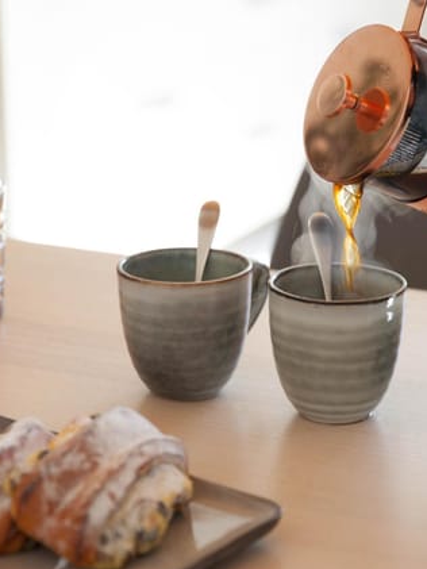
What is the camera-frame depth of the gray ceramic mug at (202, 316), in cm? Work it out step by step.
Edge pixels: (192, 248), (192, 401)
Real size across the line of sight ≈ 13.1 cm
Apparent size = 401 - 248 = 153 px
Focal length ≈ 1160 px
Depth = focal length · real size / apparent size = 1160 · 13.1 / 153 = 99.3 cm
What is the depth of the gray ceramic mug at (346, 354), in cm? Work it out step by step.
Edge pixels: (337, 264), (337, 424)
Real size across the line of sight ≈ 13.0 cm
Apparent size = 424 - 264 = 160 px
Depth = focal length · real size / apparent size = 1160 · 13.0 / 160 = 94.2 cm
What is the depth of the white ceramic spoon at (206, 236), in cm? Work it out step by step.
Edge pixels: (212, 200), (194, 280)
Real size across the line of sight ≈ 7.3 cm
Apparent size = √((212 - 194)² + (280 - 200)²) = 82 px
Depth = focal length · real size / apparent size = 1160 · 7.3 / 82 = 103.3 cm
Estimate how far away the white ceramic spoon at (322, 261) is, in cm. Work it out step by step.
Edge pixels: (321, 212), (326, 300)
Real size across the line of sight ≈ 7.7 cm
Apparent size = √((326 - 321)² + (300 - 212)²) = 88 px
Depth = focal length · real size / apparent size = 1160 · 7.7 / 88 = 101.5 cm
